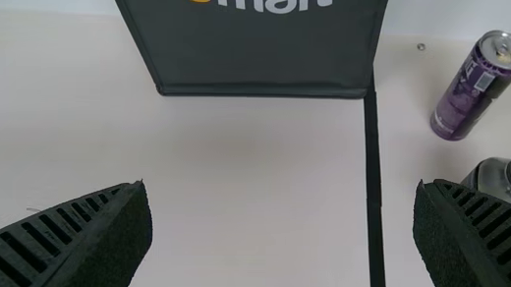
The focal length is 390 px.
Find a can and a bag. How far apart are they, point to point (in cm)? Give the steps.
Can: at (498, 58), depth: about 41.0 cm
Bag: at (236, 12), depth: about 38.6 cm
Difference across the image: about 27.8 cm
Depth difference = 41.0 - 38.6 = 2.4 cm
Distance = sqrt(difference across the image^2 + depth difference^2) = sqrt(27.8^2 + 2.4^2) = 27.9 cm
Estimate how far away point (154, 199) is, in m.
0.47
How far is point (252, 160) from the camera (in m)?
0.50
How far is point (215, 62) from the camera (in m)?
0.47
